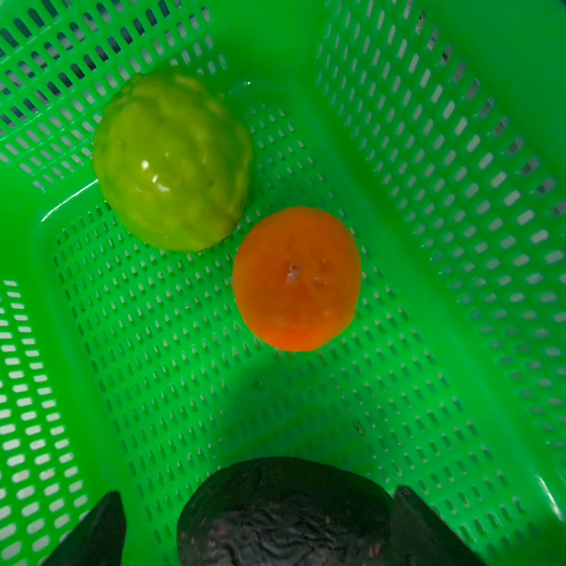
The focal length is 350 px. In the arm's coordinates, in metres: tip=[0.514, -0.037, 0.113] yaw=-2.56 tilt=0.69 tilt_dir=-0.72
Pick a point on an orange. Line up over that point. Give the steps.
Orange: at (298, 262)
Where the gripper would land: (277, 459)
Error right in the image ≈ 0.013 m
Error up in the image ≈ 0.076 m
Image right, in the arm's axes = (cos(yaw), sin(yaw)) = (cos(-2.56), sin(-2.56)) = (-0.836, -0.549)
Image up, in the arm's axes = (-sin(yaw), cos(yaw)) = (0.549, -0.836)
Move = error right × image right + error up × image up = 0.013 × (-0.836, -0.549) + 0.076 × (0.549, -0.836) = (0.031, -0.071) m
Goal = tip + move = (0.514, -0.037) + (0.031, -0.071) = (0.545, -0.108) m
Length of the move = √(0.031² + (-0.071)²) = 0.077 m
Lined up already (within 0.02 m)? 0.077 ≥ 0.02, so no
